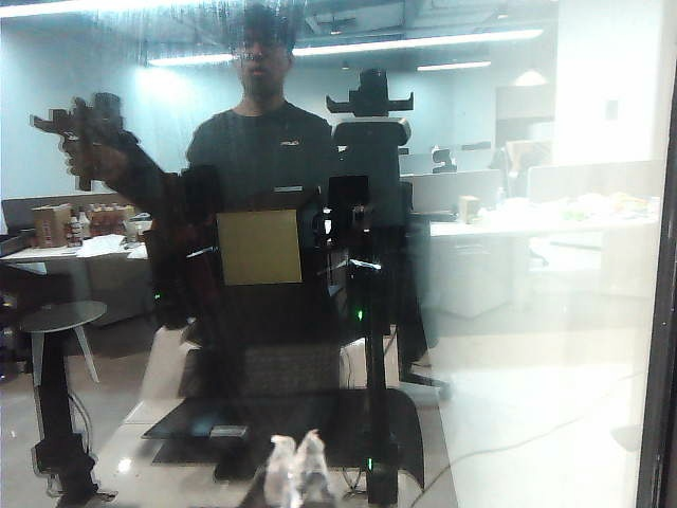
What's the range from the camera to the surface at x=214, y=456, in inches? 42.4 in
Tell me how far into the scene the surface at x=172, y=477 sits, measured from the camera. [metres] 1.022 m
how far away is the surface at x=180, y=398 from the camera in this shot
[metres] 1.279 m
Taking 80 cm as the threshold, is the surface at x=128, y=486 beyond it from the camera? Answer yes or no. yes
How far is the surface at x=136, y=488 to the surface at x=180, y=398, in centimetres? 29.8 cm
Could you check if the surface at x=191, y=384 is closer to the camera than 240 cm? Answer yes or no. yes
